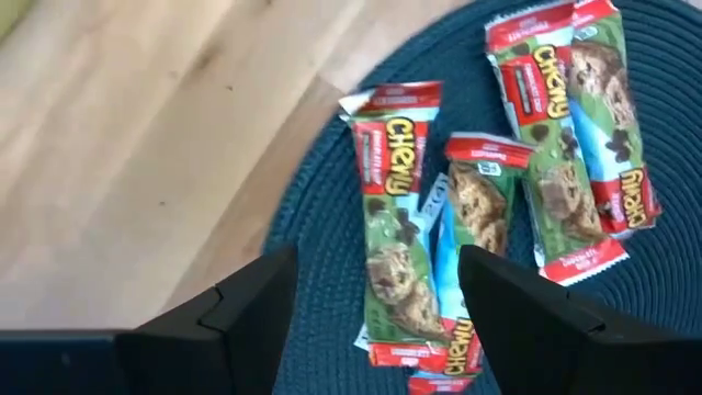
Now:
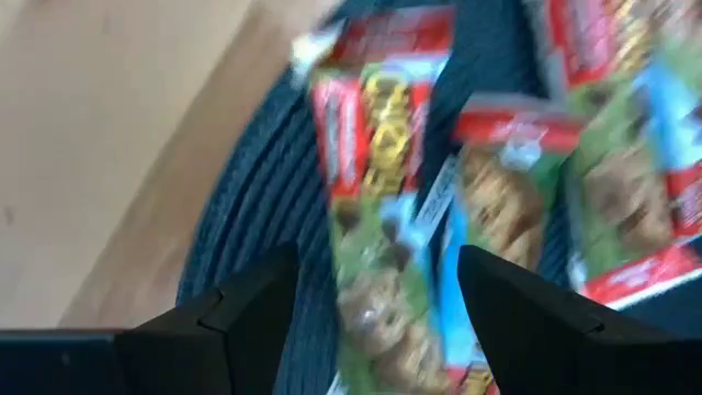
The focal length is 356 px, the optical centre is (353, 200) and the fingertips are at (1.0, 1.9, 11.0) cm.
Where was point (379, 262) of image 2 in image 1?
[394, 238]
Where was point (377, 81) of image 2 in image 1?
[393, 125]
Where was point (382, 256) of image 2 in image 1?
[396, 235]
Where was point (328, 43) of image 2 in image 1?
[362, 101]
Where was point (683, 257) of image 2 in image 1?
[615, 246]
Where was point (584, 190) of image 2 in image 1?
[535, 195]
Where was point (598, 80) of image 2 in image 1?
[537, 123]
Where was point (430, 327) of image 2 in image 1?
[429, 287]
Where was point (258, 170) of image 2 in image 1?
[314, 180]
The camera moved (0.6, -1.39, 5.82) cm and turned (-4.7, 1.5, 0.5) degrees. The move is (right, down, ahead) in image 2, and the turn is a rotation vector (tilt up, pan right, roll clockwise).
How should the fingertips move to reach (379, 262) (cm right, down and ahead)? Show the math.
Same point in image 1: (394, 238)
Lens distortion: small
With the camera's turn undone = (394, 238) rotated by (4.7, -1.5, -0.5) degrees = (385, 208)
Disparity in y = 208 − 262 = -54 px
Pixels from centre = 208 − 200 = 8 px
Depth = (focal length × move down − pixels from centre × move ahead) ÷ disparity = (356 × (-1.39) − 8 × 5.82) ÷ (-54) = (-494.84 − 46.56) ÷ (-54) = -541.4 ÷ (-54) = 10.0 cm
Right of the camera = (x − centre x) × depth ÷ focal length = (379 − 353) × 10.0 ÷ 356 = 0.7 cm
Down from the camera = (y − centre y) × depth ÷ focal length = (262 − 200) × 10.0 ÷ 356 = 1.7 cm
From the fingertips = (right, down, depth) − fingertips = (0.7, 1.7, 10.0) − (1.0, 1.9, 11.0) = (-0.3, -0.2, -1.0) cm
Would closing now pinch that exact spot? yes
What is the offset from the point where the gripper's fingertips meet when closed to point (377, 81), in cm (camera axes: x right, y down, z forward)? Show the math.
Same point in image 1: (393, 125)
Lens distortion: small
With the camera's turn undone = (393, 125) rotated by (4.7, -1.5, -0.5) degrees = (384, 94)
Disparity in y = 94 − 81 = 13 px
Pixels from centre = 94 − 200 = -106 px
Depth = (focal length × move down − pixels from centre × move ahead) ÷ disparity = (356 × (-1.39) − (-106) × 5.82) ÷ 13 = (-494.84 − (-616.92)) ÷ 13 = 122.08 ÷ 13 = 9.4 cm
Right of the camera = (x − centre x) × depth ÷ focal length = (377 − 353) × 9.4 ÷ 356 = 0.6 cm
Down from the camera = (y − centre y) × depth ÷ focal length = (81 − 200) × 9.4 ÷ 356 = -3.1 cm
From the fingertips = (right, down, depth) − fingertips = (0.6, -3.1, 9.4) − (1.0, 1.9, 11.0) = (-0.4, -5.0, -1.6) cm
Would closing now pinch that exact spot? no
